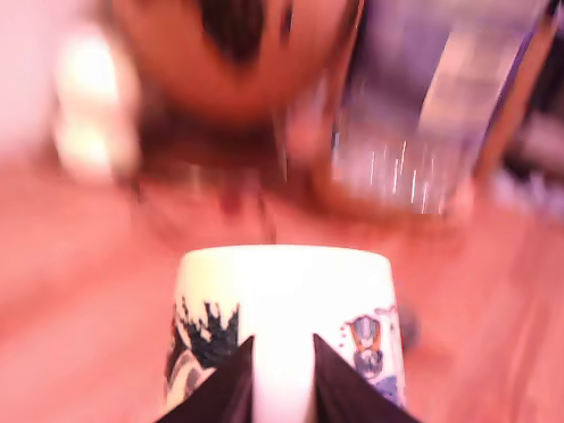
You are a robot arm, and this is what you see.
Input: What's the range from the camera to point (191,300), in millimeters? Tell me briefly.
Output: Around 147 mm.
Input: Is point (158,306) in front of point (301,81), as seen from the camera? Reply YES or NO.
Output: YES
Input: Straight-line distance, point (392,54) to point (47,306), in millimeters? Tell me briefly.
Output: Straight line: 334 mm.
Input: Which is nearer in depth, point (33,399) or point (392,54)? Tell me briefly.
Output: Going with point (33,399).
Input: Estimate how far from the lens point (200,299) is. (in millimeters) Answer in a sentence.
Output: The camera is 144 mm from point (200,299).
